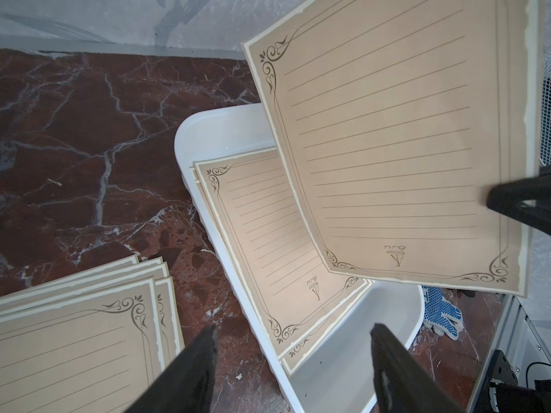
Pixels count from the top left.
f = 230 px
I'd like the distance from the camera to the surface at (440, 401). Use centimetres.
5.6 centimetres.
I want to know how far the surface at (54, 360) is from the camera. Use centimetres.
20.9 centimetres.
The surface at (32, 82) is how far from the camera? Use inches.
10.9 inches.
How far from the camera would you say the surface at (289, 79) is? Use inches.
7.5 inches.
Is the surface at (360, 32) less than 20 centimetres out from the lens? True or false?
True.
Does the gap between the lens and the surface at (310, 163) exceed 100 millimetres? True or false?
True.
